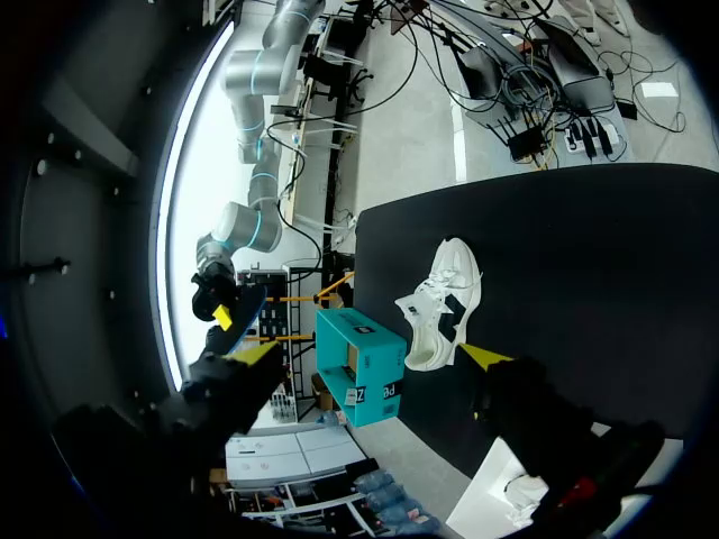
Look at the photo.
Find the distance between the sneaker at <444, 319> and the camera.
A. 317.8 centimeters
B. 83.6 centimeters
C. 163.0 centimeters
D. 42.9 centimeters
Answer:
D
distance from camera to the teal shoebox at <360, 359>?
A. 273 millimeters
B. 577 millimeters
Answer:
B
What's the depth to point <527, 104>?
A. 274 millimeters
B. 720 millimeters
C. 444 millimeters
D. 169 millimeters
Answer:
B
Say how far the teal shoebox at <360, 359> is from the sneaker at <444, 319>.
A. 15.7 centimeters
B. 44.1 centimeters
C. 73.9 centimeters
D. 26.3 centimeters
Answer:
D
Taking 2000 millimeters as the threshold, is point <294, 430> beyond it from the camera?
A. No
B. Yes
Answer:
B
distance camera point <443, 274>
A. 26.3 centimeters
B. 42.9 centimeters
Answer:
B
